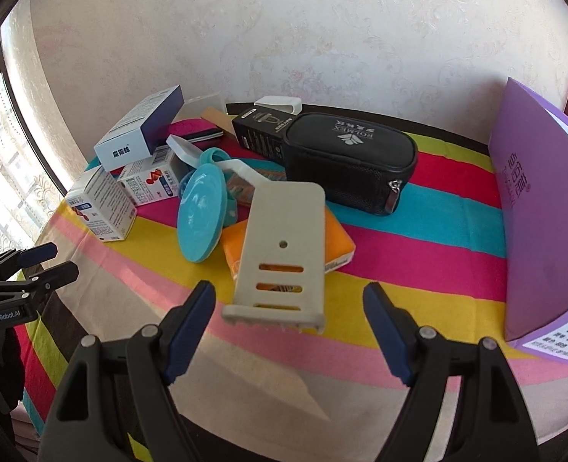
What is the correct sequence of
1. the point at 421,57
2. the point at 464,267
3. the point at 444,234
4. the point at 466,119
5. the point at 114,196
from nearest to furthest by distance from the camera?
1. the point at 464,267
2. the point at 444,234
3. the point at 114,196
4. the point at 421,57
5. the point at 466,119

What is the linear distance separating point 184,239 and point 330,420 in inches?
5.81

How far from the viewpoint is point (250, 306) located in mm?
104

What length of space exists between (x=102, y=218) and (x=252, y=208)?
5.71 inches

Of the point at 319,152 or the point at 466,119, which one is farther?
the point at 466,119

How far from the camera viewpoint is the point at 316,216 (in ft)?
0.440

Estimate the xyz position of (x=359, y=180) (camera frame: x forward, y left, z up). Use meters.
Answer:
(0.149, -0.050, 0.034)

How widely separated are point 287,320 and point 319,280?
0.028 metres

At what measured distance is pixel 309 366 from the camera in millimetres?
116

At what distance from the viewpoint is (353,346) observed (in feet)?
0.393

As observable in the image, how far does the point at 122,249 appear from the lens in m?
0.185

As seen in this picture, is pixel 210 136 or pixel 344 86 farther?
pixel 344 86

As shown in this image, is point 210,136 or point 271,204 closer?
point 271,204

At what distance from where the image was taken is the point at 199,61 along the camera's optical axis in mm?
326

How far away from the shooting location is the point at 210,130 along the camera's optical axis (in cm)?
21.7

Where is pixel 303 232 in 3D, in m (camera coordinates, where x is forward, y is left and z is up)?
(0.129, -0.011, -0.001)

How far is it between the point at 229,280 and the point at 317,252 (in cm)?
6.8

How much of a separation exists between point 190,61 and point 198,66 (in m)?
0.022

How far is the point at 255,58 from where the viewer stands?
30.0cm

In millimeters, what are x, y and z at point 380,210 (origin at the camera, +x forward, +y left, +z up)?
(164, -72, 15)

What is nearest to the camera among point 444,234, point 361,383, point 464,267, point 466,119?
point 361,383

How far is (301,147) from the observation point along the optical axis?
0.494 feet

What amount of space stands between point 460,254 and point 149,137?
0.866 feet
